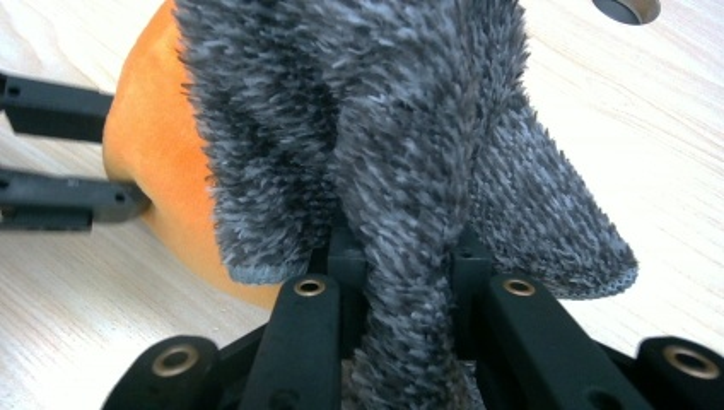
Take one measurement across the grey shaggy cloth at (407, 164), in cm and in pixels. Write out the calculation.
Actual span ≈ 8.2 cm
Endpoints: (223, 249), (530, 109)
Apparent span = sqrt((530 - 223)^2 + (249 - 109)^2) = 337 px
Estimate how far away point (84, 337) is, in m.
0.157
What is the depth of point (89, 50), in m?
0.213
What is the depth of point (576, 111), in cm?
22.0
